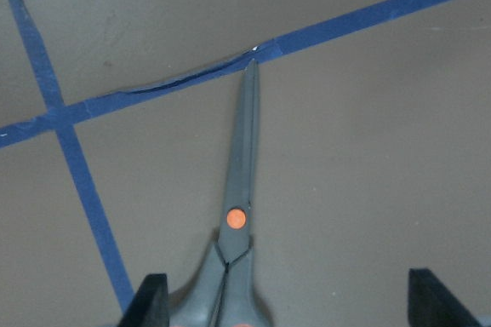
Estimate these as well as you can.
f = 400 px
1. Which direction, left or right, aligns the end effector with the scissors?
left
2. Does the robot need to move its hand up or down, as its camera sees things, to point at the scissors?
down
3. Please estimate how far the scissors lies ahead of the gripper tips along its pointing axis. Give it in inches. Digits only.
1.8
